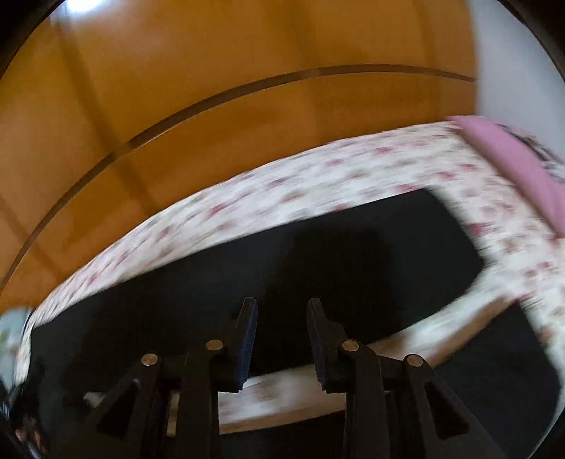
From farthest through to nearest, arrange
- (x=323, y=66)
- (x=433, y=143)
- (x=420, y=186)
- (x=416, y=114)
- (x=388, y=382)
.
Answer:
(x=416, y=114) > (x=433, y=143) > (x=323, y=66) > (x=420, y=186) > (x=388, y=382)

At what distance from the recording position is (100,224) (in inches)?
13.37

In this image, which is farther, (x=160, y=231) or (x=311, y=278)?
(x=160, y=231)

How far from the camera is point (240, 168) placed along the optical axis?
38.4cm

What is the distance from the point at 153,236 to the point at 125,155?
15.8 cm

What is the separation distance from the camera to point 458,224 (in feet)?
0.63

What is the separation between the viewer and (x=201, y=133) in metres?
0.32

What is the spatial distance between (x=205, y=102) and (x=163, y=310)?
1.021ft

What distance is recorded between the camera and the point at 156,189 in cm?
35.0

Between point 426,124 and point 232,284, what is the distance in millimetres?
601

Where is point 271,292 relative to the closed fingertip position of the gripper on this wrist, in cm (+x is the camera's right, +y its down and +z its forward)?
(-1.0, 0.7, 6.8)

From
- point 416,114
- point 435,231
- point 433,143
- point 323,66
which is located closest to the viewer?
point 435,231

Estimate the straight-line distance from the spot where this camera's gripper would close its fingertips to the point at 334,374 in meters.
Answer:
0.07

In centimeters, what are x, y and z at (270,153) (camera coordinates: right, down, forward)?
(-2.1, -17.2, 38.3)

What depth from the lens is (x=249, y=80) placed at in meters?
0.28

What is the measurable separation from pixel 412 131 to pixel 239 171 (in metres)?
0.39

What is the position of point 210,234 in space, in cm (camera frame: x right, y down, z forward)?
(-9.3, -1.5, 27.7)

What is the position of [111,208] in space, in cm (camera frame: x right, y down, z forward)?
(-33.8, -7.3, 33.2)

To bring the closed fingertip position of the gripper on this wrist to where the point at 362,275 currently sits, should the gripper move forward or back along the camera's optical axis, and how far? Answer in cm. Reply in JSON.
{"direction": "forward", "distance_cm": 5.7}

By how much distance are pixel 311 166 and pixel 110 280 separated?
38.5 cm

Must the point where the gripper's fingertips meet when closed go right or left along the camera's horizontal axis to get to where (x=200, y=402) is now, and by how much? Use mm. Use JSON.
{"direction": "left", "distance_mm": 24}

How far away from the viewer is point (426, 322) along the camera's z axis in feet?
0.46

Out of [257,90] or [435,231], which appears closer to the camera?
[435,231]

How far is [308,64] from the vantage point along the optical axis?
0.921 feet

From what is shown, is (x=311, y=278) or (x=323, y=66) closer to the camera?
(x=311, y=278)

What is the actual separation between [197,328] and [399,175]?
1.066 ft

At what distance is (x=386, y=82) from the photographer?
1.076 feet
